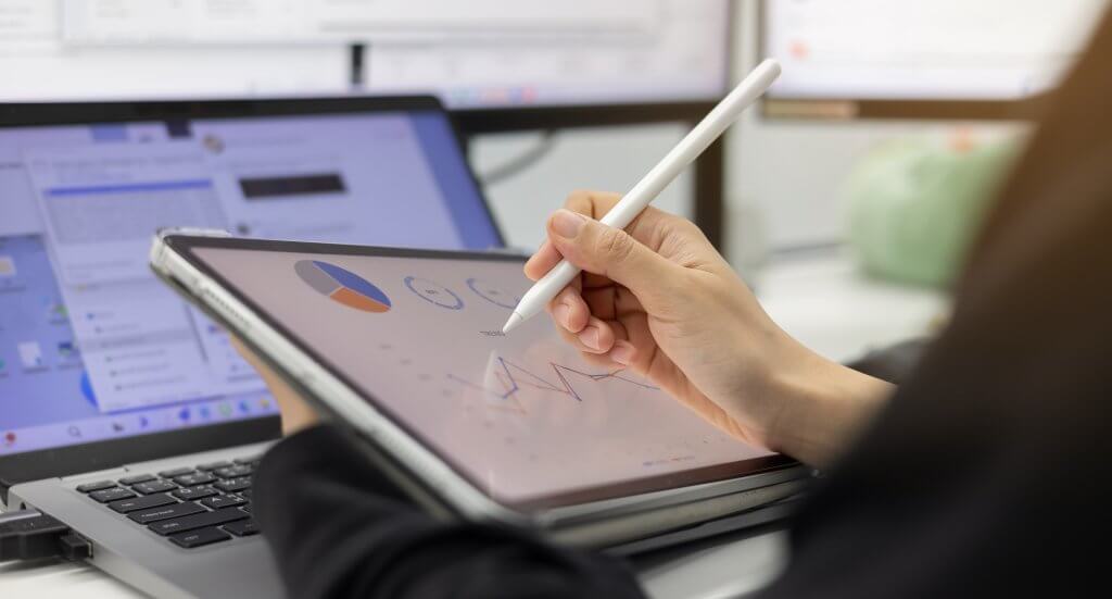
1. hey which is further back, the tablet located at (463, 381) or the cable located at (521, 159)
The cable.
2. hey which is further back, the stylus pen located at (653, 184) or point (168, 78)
Point (168, 78).
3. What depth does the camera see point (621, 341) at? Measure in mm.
906 millimetres.
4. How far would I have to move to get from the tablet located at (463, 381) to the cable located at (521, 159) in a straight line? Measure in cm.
62.3 centimetres.
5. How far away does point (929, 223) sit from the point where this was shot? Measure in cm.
154.7 centimetres.
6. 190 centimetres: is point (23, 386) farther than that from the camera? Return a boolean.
False
